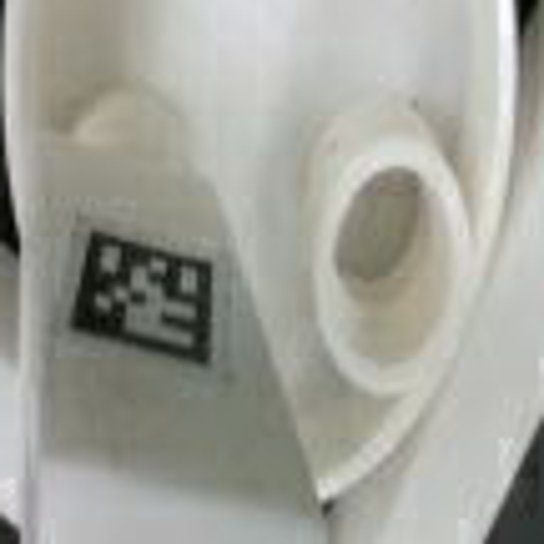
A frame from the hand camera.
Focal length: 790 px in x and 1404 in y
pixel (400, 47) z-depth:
7.0 in.
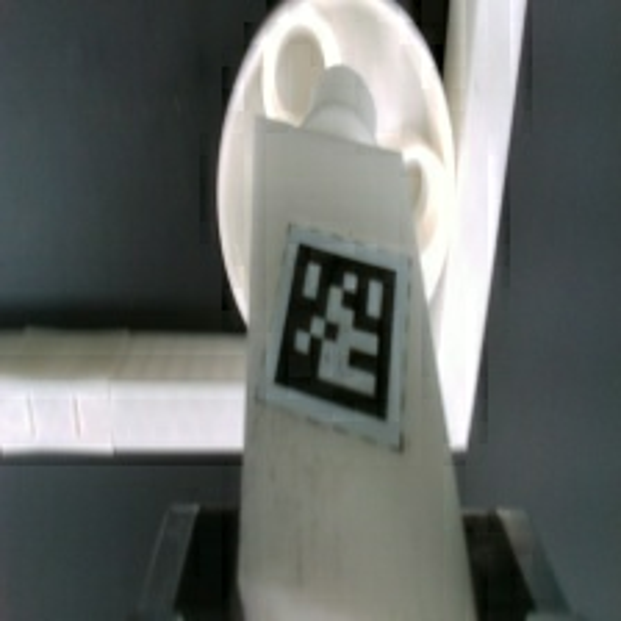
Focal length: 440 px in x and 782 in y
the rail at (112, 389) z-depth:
7.8 in.
